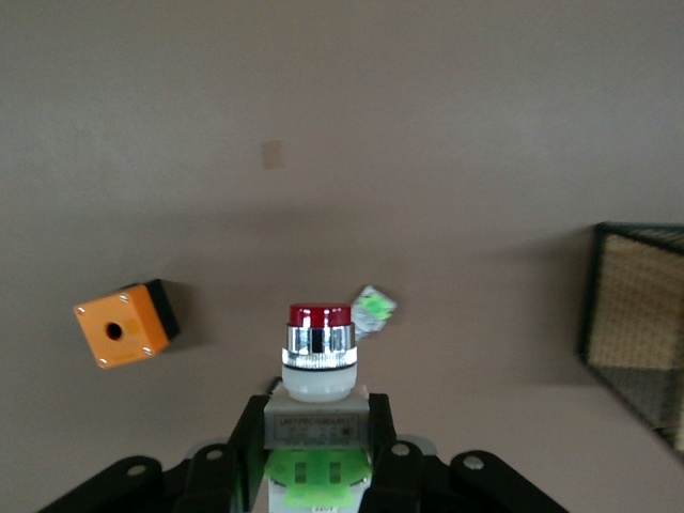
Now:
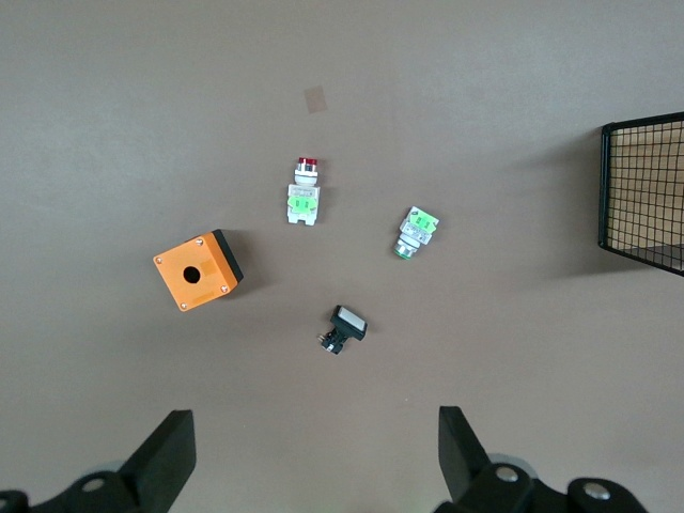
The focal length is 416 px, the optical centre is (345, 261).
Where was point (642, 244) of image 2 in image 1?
[626, 364]
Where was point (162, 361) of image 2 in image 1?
[89, 406]
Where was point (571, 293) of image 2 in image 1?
[539, 402]
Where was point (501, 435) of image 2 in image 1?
out of view
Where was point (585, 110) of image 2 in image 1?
[577, 204]
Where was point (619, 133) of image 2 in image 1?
[613, 237]
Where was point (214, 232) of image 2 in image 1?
[150, 284]
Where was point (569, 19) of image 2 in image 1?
[568, 101]
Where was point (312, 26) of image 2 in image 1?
[277, 74]
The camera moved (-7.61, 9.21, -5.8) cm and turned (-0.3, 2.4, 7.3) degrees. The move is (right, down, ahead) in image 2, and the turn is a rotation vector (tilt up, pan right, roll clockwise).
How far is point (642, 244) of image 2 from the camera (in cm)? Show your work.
Match in image 1: (626, 364)
Lens distortion: small
Corrected for the turn = (626, 364) rotated by (0.3, -2.4, -7.3) degrees = (611, 325)
Parallax in y = 325 - 244 = 81 px
Pixels from centre = 325 - 261 = 64 px
Depth = (focal length * move down - pixels from centre * move ahead) / parallax = (416 * 9.21 - 64 * (-5.8)) / 81 = (3831.36 - (-371.2)) / 81 = 4202.56 / 81 = 51.9 cm
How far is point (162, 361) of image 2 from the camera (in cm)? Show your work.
Match in image 1: (89, 406)
Lens distortion: small
Corrected for the turn = (89, 406) rotated by (0.3, -2.4, -7.3) degrees = (86, 441)
Parallax in y = 441 - 361 = 80 px
Pixels from centre = 441 - 261 = 180 px
Depth = (focal length * move down - pixels from centre * move ahead) / parallax = (416 * 9.21 - 180 * (-5.8)) / 80 = (3831.36 - (-1044)) / 80 = 4875.36 / 80 = 60.9 cm
